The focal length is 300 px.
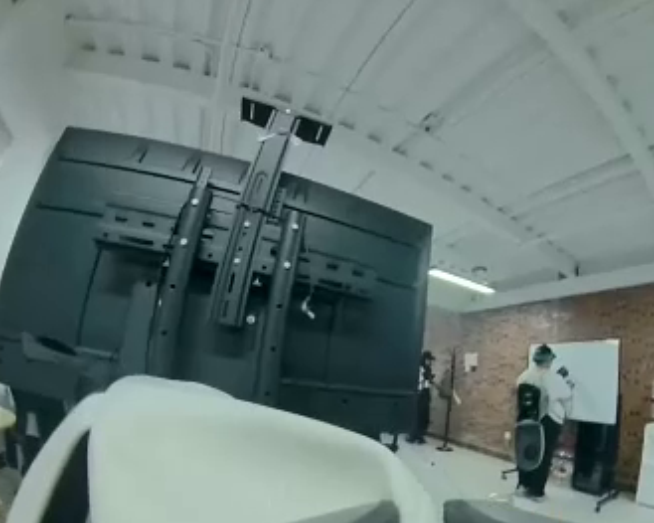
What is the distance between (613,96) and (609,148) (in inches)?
24.20

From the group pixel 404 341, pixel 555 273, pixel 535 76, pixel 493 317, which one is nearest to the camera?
pixel 404 341

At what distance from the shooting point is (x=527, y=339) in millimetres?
3922

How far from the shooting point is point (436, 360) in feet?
16.714

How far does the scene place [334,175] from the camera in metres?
3.277

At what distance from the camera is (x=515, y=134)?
2072mm

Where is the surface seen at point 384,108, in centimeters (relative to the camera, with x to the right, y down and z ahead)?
(38.3, -119.5, 229.1)

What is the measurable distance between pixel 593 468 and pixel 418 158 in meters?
3.917

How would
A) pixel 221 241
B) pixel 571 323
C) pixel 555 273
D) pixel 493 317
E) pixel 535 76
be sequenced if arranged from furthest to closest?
pixel 493 317 > pixel 555 273 > pixel 571 323 > pixel 535 76 > pixel 221 241

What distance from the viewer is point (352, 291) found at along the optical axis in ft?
2.674

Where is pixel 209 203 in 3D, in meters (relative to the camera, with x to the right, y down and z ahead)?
(-0.286, -0.145, 0.771)

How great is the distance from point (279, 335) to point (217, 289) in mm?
184

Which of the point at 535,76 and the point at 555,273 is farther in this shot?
the point at 555,273

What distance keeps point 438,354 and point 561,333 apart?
2.348m

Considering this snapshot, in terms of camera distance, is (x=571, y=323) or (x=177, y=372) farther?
(x=571, y=323)

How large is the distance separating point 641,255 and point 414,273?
13.145ft

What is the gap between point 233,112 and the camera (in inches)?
94.07

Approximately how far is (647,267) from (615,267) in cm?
48.7

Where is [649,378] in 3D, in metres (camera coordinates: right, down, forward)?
(3.675, 1.153, 1.963)

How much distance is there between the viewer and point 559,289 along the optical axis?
3.651 meters

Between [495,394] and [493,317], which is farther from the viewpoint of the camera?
[493,317]

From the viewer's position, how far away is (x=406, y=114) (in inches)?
90.02

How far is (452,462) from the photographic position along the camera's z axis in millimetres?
3316
